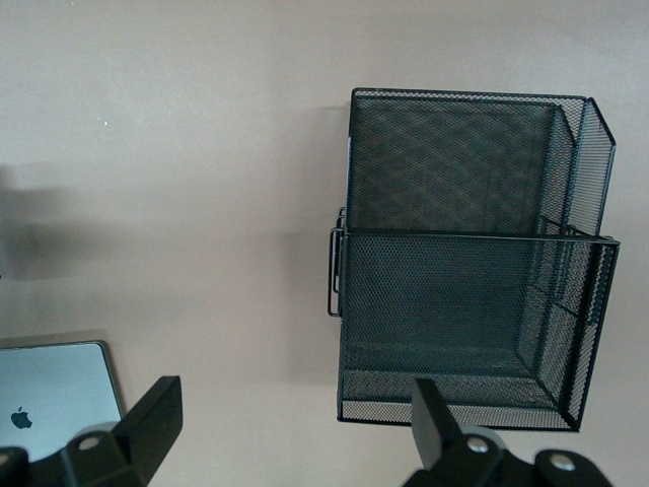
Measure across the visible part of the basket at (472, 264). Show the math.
Physical size ≈ 37.2 cm
Edges: (467, 423), (480, 93)
Apparent size = sqrt((480 - 467)^2 + (423 - 93)^2) = 330 px
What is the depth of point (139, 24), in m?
0.460
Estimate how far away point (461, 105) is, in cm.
46.4
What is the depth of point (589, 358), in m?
0.380
